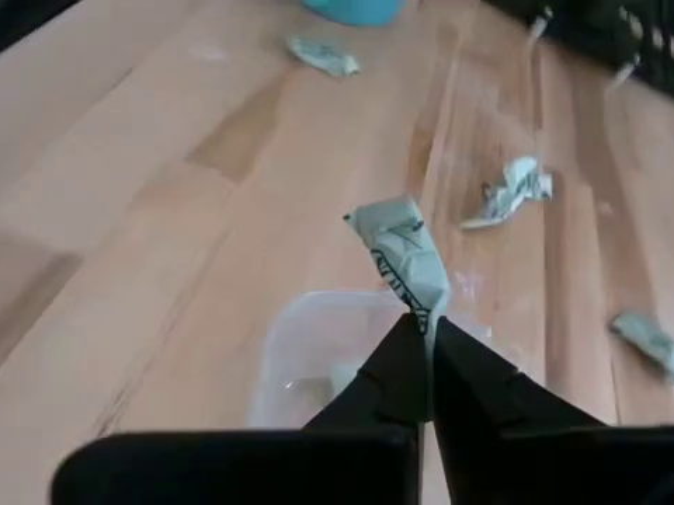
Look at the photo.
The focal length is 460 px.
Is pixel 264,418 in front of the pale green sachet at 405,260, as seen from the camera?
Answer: No
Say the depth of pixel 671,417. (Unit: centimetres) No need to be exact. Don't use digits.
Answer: Twenty-three centimetres
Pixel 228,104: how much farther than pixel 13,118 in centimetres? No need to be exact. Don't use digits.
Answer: Five centimetres
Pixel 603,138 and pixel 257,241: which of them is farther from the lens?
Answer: Pixel 603,138
